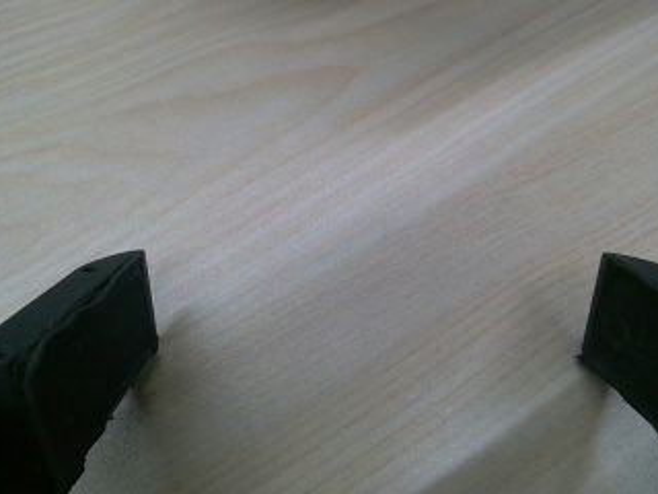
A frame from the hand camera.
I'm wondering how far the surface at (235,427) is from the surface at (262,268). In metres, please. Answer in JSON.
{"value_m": 0.035}
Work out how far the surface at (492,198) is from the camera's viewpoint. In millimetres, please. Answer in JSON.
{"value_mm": 112}
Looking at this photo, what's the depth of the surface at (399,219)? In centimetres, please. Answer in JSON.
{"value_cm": 11.1}
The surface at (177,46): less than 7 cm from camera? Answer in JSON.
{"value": false}
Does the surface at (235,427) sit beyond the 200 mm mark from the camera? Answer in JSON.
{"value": false}
